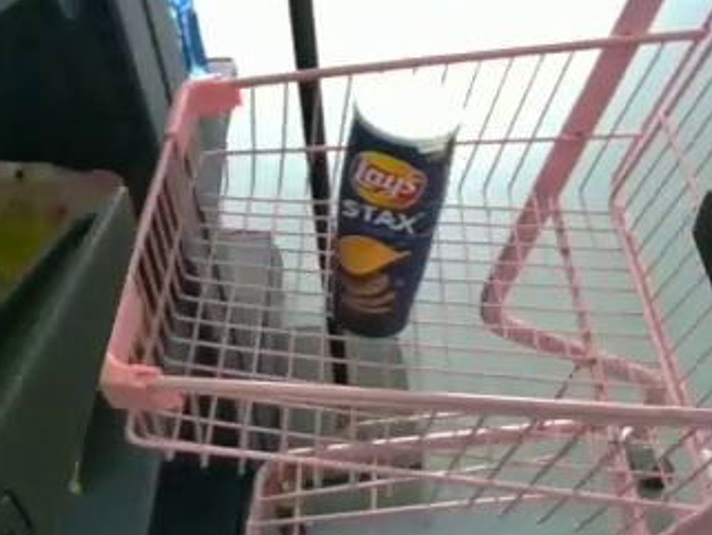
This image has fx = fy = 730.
From where the picture was taken, point <14, 376> is about 3 in away.
The z-distance from the camera to point <92, 21> is 17 in.
The photo places point <134, 143> at a depth of 20 in.
Point <45, 500> is at a depth of 3 in.
A string stretched from point <45, 500> to point <56, 5> would measure 15 in.
The estimated depth of point <21, 460> from the camera is 3 in.
Relative to the camera, point <129, 149> sits at a depth of 20 in.
Measured from the camera, point <56, 5> is 16 in away.
